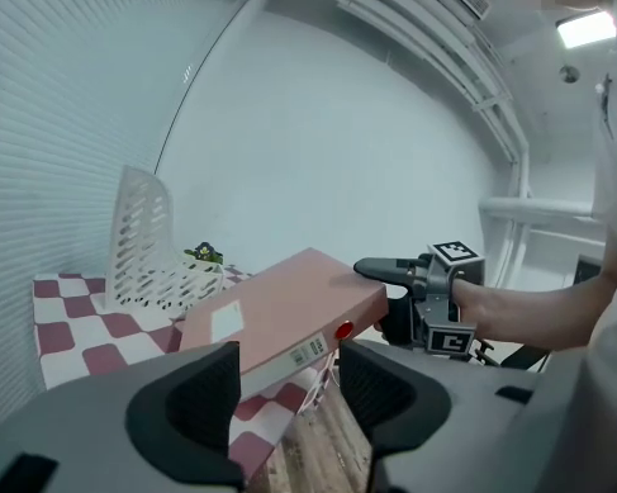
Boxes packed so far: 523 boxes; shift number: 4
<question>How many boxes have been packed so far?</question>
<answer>523 boxes</answer>
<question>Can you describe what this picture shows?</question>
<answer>A flat pinkish box is tilted between the black jaws in the foreground and a second hand-held gripper with square markers, with a white perforated chair and a red and white checkered cloth behind it.</answer>
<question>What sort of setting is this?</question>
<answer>A white-walled room with a checkered cloth</answer>
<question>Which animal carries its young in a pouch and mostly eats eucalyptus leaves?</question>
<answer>The koala carries its young in a pouch and mostly eats eucalyptus leaves.</answer>
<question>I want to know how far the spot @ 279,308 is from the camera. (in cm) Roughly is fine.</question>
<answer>26 centimeters.</answer>
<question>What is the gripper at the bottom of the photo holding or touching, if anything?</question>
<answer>The near gripper's open jaws are around or right by the edge of a flat pinkish box.</answer>
